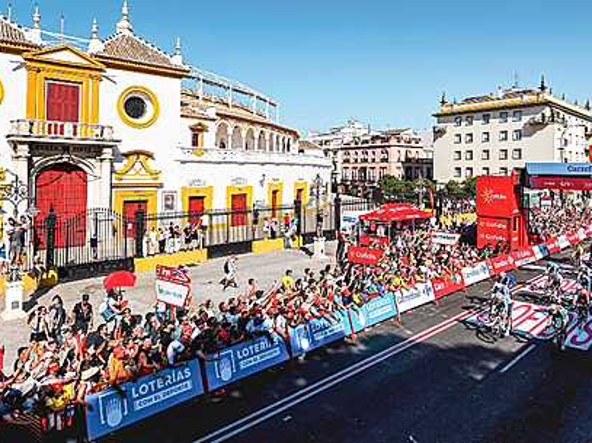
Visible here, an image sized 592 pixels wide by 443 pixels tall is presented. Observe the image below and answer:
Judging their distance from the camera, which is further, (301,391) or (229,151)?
(229,151)

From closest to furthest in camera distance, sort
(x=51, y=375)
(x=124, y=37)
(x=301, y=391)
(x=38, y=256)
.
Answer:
(x=51, y=375) < (x=301, y=391) < (x=38, y=256) < (x=124, y=37)

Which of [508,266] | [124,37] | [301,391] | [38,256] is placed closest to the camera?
[301,391]

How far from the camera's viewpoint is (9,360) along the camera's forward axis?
11594 millimetres

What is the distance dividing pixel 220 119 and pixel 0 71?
52.9 ft

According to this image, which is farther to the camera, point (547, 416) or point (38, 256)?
point (38, 256)

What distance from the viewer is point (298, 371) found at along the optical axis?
11.4 m

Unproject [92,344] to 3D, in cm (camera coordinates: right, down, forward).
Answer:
(-526, 320, 1279)

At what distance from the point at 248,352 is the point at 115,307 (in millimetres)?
3784

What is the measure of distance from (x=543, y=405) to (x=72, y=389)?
28.8 ft

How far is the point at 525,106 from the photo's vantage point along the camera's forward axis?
6377cm

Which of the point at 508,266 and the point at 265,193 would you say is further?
the point at 265,193

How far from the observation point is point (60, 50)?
26.0 meters

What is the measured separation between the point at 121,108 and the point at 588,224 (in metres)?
33.6

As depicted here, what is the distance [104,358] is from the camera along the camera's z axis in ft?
34.9

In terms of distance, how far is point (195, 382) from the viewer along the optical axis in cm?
992

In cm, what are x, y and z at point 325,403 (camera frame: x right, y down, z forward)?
(58, 363, 981)

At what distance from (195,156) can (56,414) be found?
24730 mm

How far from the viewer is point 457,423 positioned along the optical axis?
8929 millimetres

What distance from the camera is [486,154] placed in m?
68.1

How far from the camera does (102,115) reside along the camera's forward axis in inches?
1091

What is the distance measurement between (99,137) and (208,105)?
51.3ft

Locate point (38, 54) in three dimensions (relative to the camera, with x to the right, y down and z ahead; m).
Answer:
(-13.21, -8.58, 25.44)
